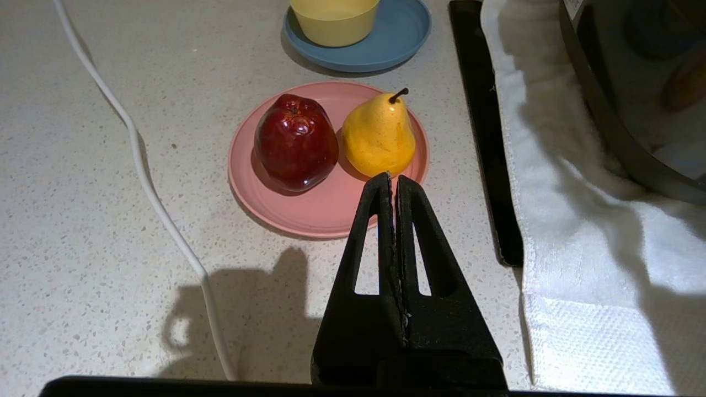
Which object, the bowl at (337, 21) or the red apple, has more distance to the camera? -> The bowl is deeper.
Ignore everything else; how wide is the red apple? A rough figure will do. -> Looks like 8 centimeters.
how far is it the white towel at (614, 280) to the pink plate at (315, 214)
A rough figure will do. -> Close to 27 centimeters.
